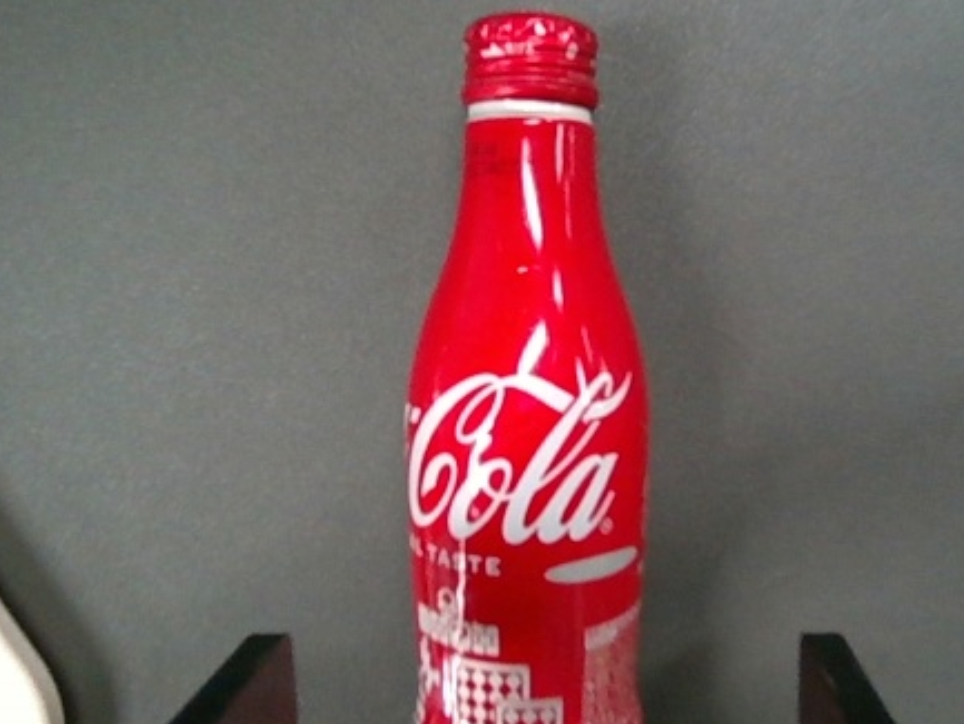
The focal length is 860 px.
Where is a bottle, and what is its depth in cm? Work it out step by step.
Position in the image: (528, 415)
Opposite edges: (408, 451), (646, 451)
Size in pixels = 646 − 408 = 238 px
True size ≈ 4.8 cm
Distance = focal length × true size / size in pixels = 860 × 4.8 / 238 = 17.3 cm
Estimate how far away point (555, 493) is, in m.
0.164
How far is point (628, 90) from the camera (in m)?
0.205
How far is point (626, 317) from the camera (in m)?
0.179
